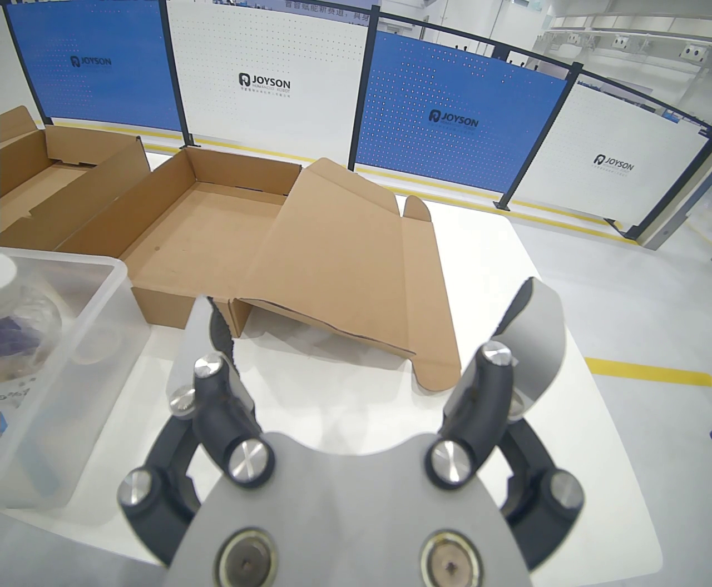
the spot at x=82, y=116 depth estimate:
2.17 m.
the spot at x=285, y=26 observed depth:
1.72 m.
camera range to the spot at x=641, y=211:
2.34 m.
